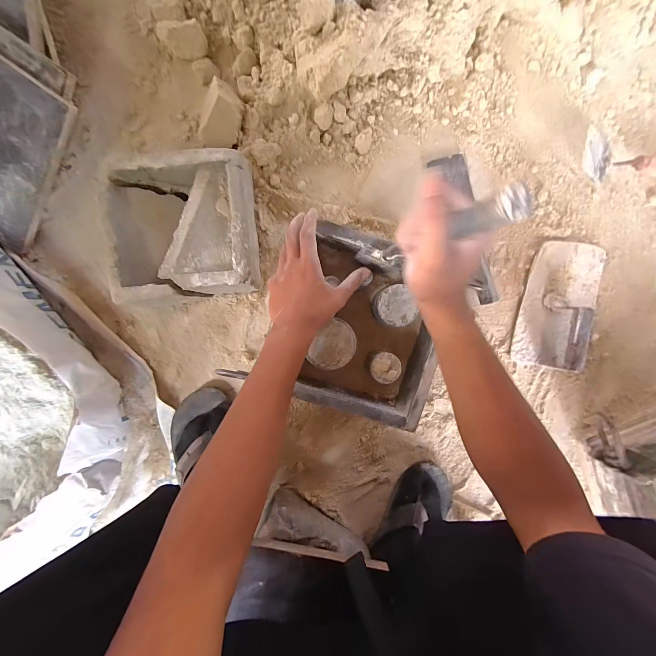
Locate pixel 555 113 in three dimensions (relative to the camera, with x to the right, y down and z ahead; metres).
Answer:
(0.402, -0.379, 0.530)

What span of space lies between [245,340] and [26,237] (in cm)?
38.6

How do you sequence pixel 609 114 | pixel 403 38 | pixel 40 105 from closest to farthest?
pixel 40 105, pixel 403 38, pixel 609 114

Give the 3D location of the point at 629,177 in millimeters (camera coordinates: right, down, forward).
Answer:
(559, -278, 556)

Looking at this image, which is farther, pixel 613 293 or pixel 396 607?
pixel 613 293

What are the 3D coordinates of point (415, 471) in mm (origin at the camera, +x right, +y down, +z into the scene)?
(158, 260, 543)

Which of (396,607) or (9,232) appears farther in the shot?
(9,232)

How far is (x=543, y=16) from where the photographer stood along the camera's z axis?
492 mm

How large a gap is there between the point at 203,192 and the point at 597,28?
0.719 metres

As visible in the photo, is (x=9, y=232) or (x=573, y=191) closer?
(x=9, y=232)

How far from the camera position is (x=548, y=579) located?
0.239 m

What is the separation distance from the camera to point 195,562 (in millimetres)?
205

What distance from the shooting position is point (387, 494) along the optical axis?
565mm

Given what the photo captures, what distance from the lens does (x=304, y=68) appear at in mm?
433

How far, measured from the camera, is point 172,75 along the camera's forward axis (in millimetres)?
492

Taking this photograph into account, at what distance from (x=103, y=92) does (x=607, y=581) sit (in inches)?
33.72

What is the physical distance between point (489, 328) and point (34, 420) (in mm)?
762

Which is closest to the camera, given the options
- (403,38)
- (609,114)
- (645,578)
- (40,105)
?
(645,578)

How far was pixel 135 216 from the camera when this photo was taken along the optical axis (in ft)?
1.439

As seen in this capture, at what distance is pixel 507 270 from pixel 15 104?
30.89 inches

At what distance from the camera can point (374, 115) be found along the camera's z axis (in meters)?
0.512

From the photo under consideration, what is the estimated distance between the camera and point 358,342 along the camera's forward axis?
0.501 m

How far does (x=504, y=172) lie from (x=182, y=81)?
566 millimetres
